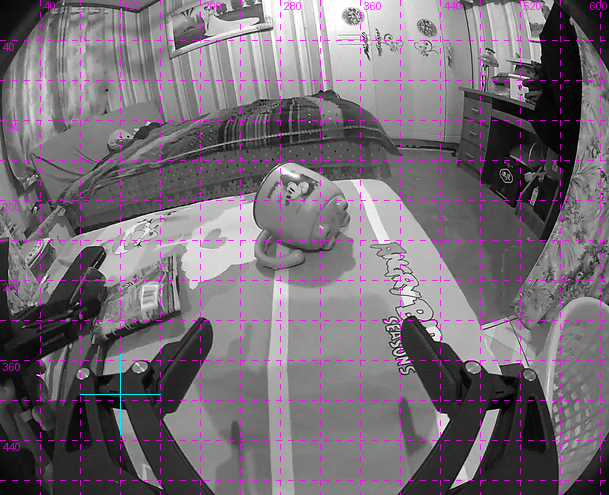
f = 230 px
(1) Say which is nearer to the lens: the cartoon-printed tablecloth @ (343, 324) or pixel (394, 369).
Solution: pixel (394, 369)
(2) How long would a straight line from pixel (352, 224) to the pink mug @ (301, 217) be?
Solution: 3.1 in
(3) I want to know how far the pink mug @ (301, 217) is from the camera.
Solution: 7.8 in
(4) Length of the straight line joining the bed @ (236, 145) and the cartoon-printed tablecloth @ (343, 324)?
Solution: 35.6 in
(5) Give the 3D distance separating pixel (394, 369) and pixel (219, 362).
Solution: 4.9 in
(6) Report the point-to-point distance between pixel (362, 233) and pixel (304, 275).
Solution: 3.1 in
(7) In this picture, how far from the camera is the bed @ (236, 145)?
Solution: 34.0 in
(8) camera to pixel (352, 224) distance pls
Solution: 10.1 in
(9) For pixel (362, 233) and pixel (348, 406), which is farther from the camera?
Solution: pixel (362, 233)
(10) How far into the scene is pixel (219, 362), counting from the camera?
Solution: 6.0 in
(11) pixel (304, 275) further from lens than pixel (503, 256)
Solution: no
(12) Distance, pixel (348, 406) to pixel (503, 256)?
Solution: 46.2 in
